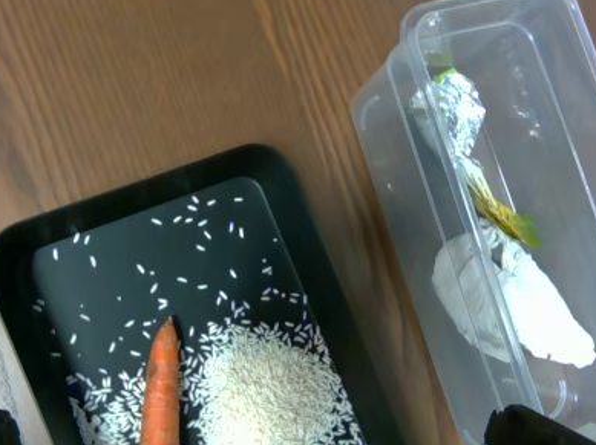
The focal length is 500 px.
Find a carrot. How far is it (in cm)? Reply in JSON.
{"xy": [158, 436], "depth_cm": 29.0}
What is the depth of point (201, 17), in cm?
34.6
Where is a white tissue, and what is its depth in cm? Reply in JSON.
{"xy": [552, 335], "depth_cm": 34.4}
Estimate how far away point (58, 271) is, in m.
0.304
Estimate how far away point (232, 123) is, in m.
0.342
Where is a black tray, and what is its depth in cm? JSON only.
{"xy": [245, 173], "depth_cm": 33.5}
